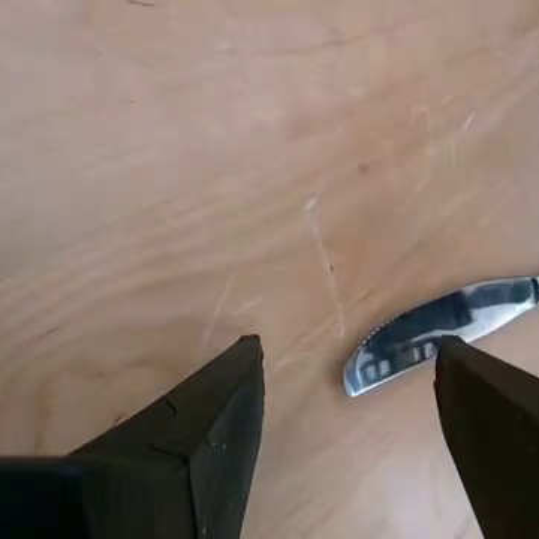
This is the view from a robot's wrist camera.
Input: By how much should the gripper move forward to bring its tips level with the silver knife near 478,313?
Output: Around 6.0 cm.
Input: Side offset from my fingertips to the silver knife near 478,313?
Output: Right: 5.2 cm.
